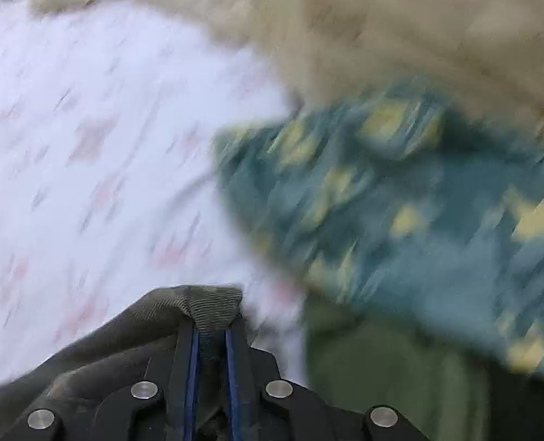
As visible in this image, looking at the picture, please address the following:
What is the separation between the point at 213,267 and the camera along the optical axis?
0.25m

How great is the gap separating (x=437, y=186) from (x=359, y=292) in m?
0.10

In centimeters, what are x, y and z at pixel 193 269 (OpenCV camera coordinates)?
(-5.8, 3.7, 24.7)

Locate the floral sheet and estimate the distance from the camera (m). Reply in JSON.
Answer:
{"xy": [7, 202], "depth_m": 0.278}

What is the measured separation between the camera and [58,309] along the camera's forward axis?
224mm

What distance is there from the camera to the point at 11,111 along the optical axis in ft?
1.19

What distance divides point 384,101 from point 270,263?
152mm

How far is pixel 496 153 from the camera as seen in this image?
215mm

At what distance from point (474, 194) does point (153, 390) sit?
22.6 centimetres

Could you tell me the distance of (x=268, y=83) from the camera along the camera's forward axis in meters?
0.39

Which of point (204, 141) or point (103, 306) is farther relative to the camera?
point (204, 141)

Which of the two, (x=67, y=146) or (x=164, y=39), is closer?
(x=67, y=146)

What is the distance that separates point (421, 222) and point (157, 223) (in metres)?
0.20

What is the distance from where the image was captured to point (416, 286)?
18.1 centimetres

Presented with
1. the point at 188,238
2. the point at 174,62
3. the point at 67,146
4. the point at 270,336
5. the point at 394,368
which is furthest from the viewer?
the point at 174,62

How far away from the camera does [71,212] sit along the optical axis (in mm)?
274

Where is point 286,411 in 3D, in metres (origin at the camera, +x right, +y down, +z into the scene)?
(0.005, 0.041, 0.066)

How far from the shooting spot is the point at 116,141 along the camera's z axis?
0.33 meters
